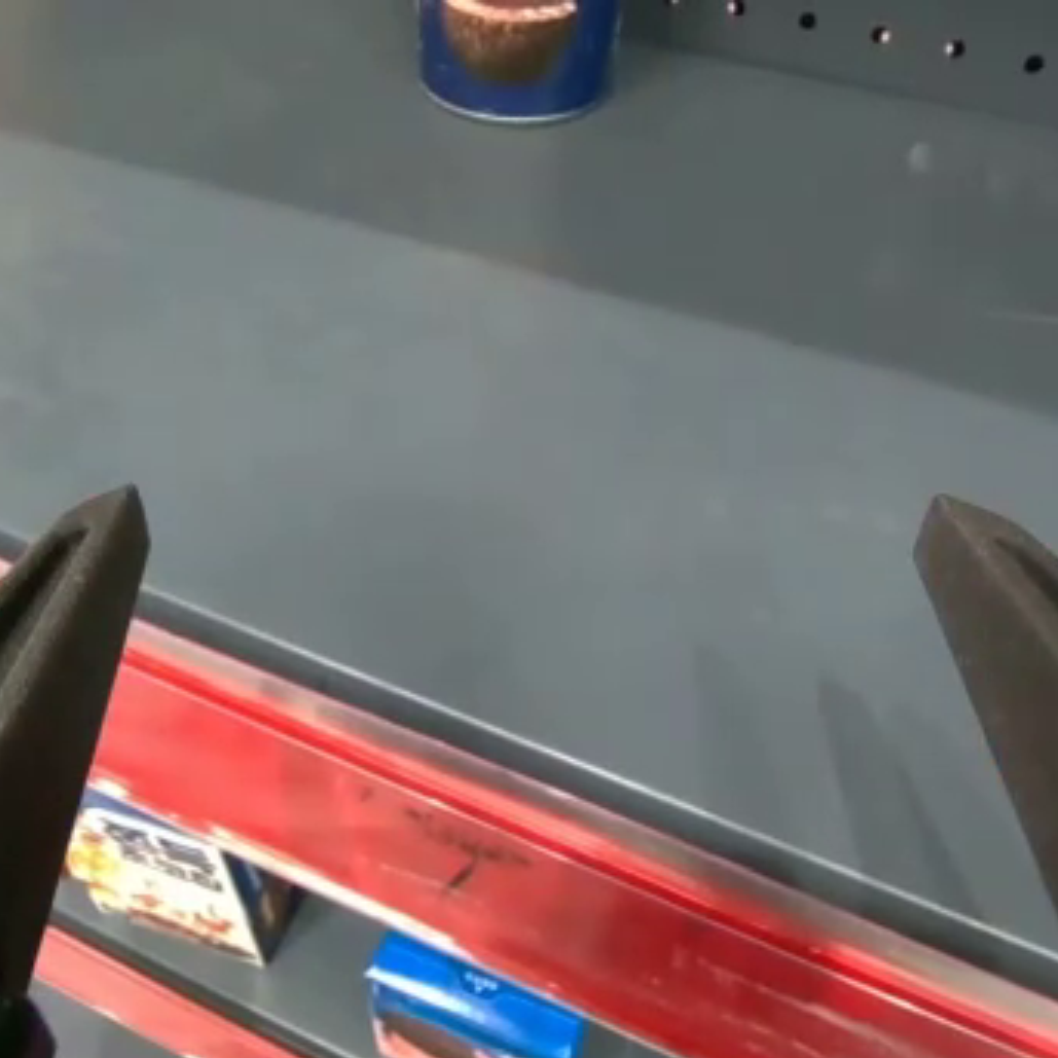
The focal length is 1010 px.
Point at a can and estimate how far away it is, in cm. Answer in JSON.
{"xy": [516, 57], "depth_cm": 31.1}
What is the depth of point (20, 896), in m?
0.09
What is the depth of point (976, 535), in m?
0.11
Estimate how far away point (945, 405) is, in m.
0.25
